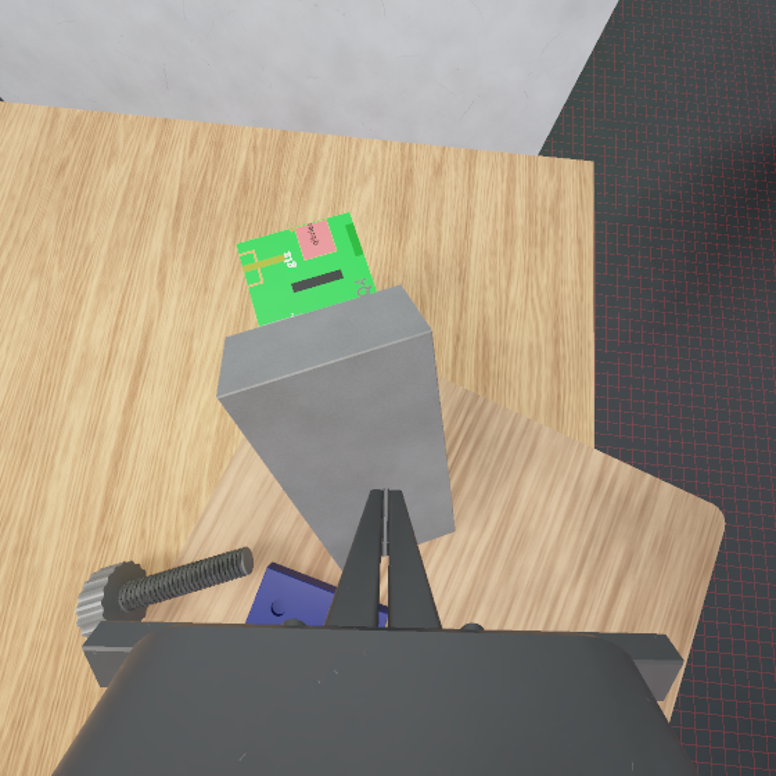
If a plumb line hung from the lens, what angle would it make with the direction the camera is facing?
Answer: 10 deg
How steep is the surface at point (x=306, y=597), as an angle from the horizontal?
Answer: 0 deg
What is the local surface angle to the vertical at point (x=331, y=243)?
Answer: 90 deg
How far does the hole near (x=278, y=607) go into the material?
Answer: 0.3 cm
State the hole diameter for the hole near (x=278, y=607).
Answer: 0.9 cm
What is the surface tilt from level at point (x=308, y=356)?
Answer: 38 deg
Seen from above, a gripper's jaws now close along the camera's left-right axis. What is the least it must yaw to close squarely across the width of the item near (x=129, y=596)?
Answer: 69 deg
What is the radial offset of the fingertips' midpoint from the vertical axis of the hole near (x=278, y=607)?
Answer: 9.8 cm
